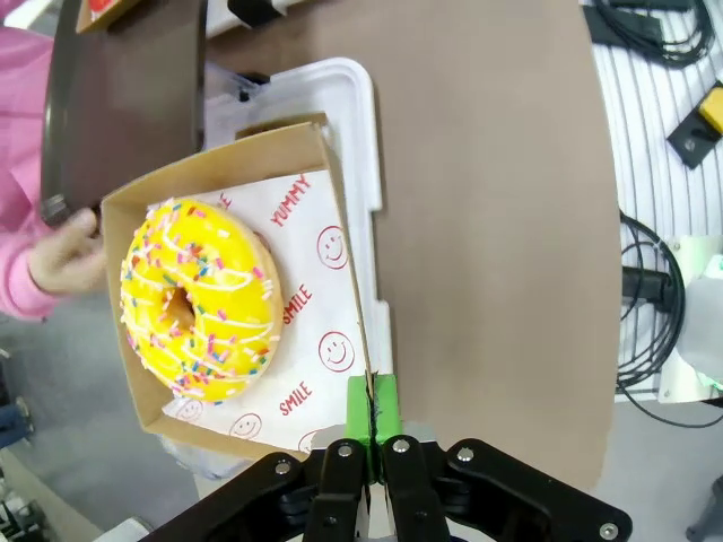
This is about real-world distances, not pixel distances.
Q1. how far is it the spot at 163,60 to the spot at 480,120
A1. Approximately 32.0 cm.

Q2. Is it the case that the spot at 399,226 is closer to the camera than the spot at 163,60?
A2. No

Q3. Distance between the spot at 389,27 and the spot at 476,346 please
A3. 38.4 cm or so.

